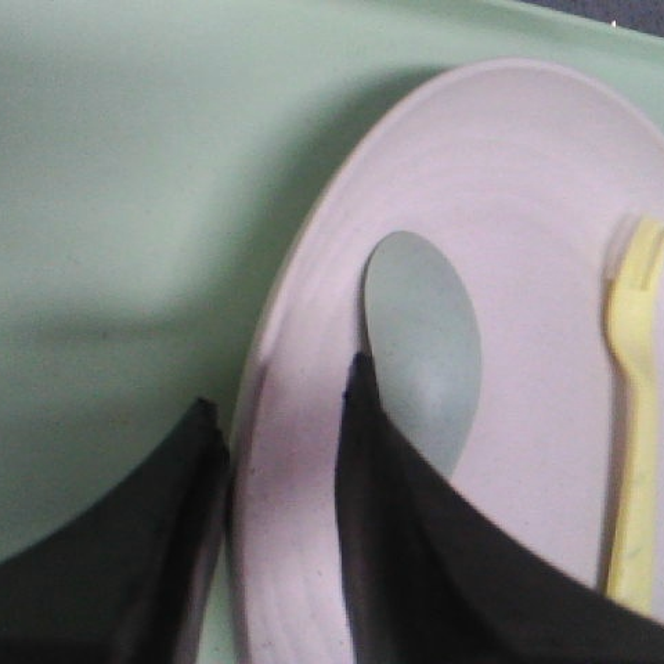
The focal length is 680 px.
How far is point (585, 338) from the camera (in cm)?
23.2
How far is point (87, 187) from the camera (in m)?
0.14
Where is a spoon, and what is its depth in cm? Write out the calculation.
Pixel: (422, 325)
Opposite edges: (401, 232), (452, 471)
Apparent span = sqrt((452 - 401)^2 + (471 - 232)^2) = 244 px
True span ≈ 6.5 cm
Depth = focal length * true span / apparent span = 680 * 6.5 / 244 = 18.1 cm
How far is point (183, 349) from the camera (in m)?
0.15
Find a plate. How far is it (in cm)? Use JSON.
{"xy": [513, 162], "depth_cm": 20.7}
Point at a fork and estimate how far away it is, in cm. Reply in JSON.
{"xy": [634, 289], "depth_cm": 23.7}
